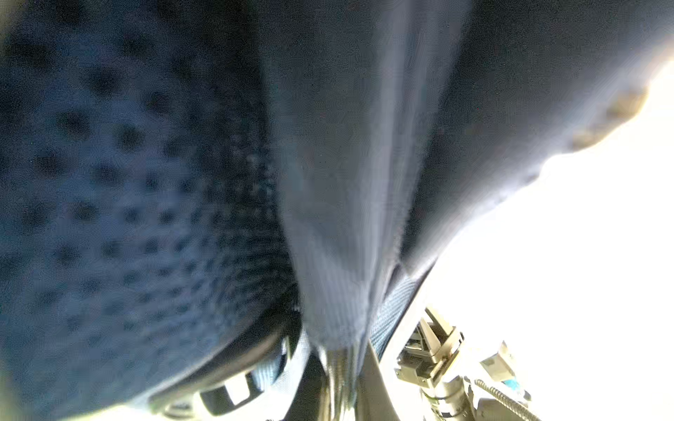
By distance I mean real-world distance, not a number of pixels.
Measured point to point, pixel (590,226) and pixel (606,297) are 9.4 inches apart.
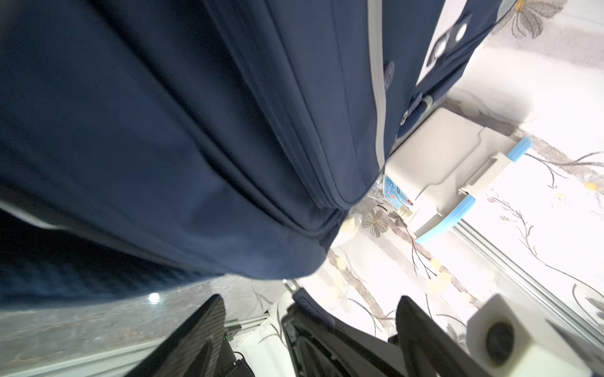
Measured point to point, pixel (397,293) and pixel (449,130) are 22.7 inches apart.
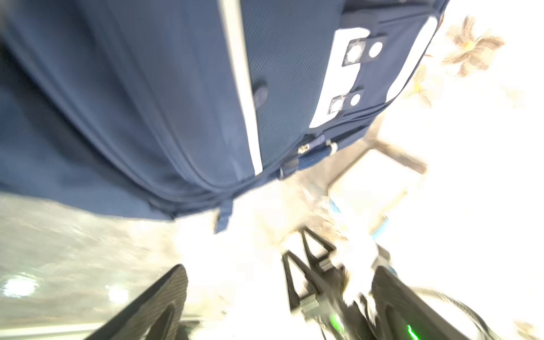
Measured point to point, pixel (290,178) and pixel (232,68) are 12.1 inches apart.
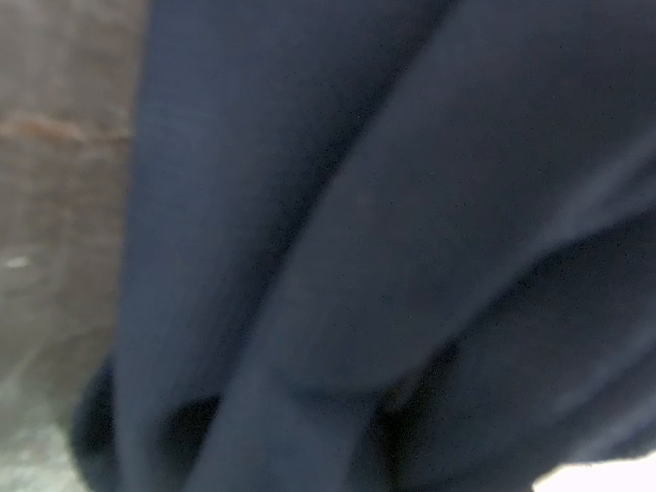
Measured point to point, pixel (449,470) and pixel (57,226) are 2.4 inches apart.
